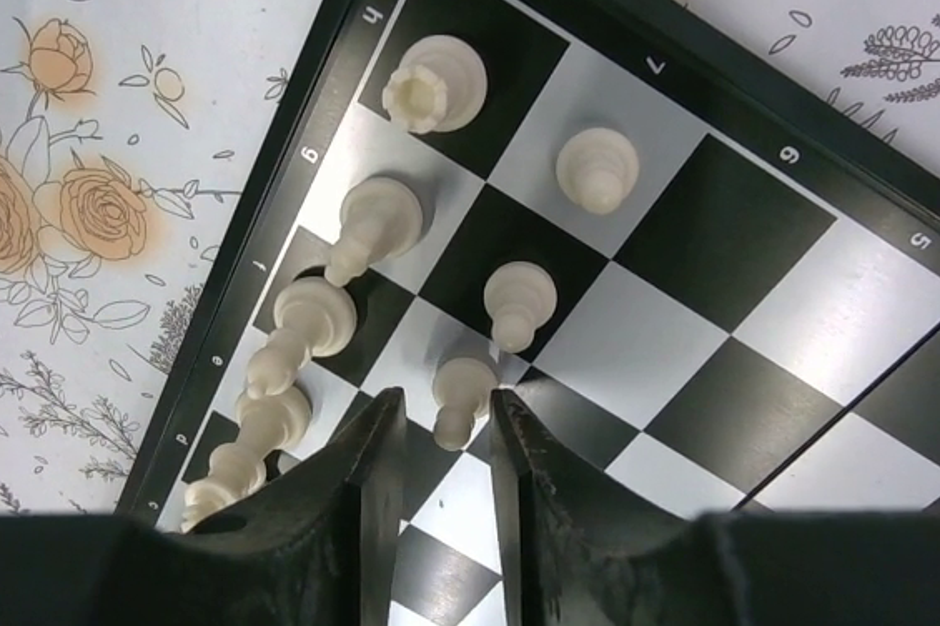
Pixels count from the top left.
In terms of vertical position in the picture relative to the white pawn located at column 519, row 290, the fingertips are further down.
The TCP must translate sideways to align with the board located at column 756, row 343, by 69mm to the right.
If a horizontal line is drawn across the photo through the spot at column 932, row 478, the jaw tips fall above it.
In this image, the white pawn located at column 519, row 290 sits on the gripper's right.
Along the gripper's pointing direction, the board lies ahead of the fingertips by 7mm.
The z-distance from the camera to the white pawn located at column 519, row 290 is 137mm.
